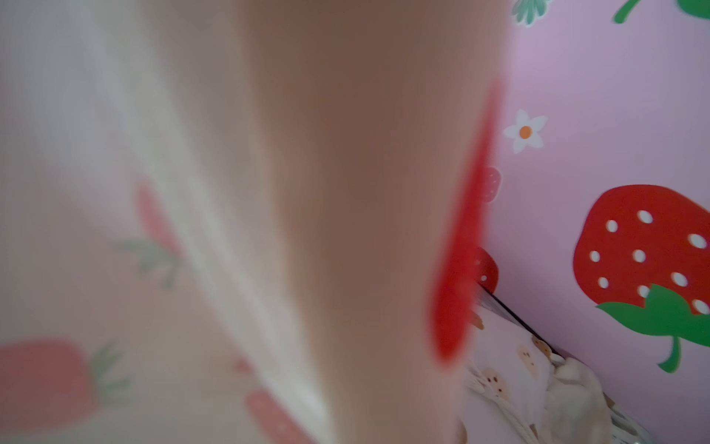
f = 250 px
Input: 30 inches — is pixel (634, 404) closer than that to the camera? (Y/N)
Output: Y
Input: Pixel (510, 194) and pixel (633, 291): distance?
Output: 8.0 inches
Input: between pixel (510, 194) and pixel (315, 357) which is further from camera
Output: pixel (510, 194)
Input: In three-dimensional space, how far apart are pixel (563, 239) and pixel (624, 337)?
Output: 6.0 inches
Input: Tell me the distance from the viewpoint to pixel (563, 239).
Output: 16.1 inches
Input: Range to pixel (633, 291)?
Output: 14.0 inches
